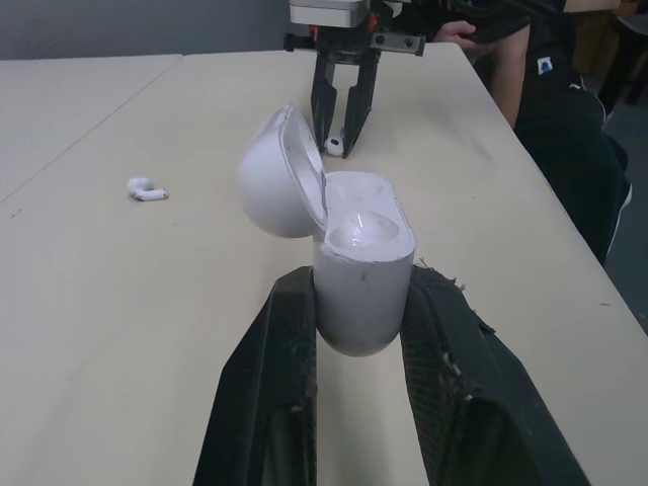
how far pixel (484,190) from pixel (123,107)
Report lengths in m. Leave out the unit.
0.359
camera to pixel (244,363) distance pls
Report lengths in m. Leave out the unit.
0.065
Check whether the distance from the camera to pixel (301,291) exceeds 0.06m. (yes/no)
yes
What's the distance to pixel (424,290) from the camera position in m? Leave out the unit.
0.079
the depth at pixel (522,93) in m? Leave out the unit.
0.950
